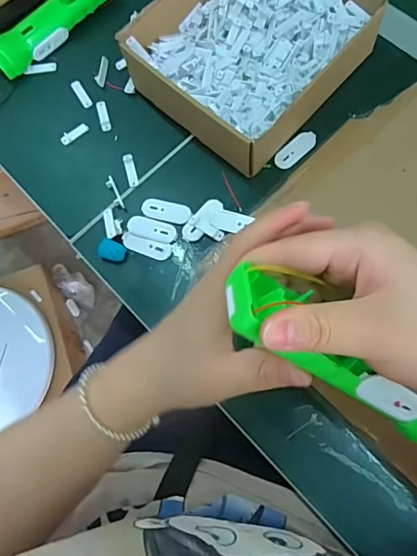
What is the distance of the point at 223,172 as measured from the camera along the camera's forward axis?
0.469 metres

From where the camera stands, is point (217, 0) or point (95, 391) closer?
point (95, 391)

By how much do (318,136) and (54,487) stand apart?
1.259ft

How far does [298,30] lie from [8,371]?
0.925 meters

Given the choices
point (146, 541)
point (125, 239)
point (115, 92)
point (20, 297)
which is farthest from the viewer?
point (20, 297)

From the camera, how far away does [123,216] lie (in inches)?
18.15

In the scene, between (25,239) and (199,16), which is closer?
(199,16)

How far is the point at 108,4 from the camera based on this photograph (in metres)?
0.517

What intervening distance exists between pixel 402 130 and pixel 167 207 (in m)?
0.248

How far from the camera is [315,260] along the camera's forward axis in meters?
0.230

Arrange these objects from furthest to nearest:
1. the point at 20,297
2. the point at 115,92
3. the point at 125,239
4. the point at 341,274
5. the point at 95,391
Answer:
1. the point at 20,297
2. the point at 115,92
3. the point at 125,239
4. the point at 95,391
5. the point at 341,274

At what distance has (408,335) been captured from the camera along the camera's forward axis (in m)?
0.208

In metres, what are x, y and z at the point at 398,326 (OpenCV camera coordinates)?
(0.084, 0.021, 0.208)

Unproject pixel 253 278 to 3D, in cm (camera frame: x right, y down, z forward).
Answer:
(2.3, 0.0, 24.1)

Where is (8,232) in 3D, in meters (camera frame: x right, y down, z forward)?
(-0.522, -0.122, 1.231)

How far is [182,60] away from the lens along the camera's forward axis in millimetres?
480

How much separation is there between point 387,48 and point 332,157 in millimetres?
148

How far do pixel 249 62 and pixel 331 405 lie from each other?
0.353 m

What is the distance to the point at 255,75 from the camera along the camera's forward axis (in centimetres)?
47.9

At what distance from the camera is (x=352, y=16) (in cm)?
44.7

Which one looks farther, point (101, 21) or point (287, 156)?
point (101, 21)

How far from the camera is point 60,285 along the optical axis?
1.178m

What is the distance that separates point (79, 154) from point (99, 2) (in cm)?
18.6
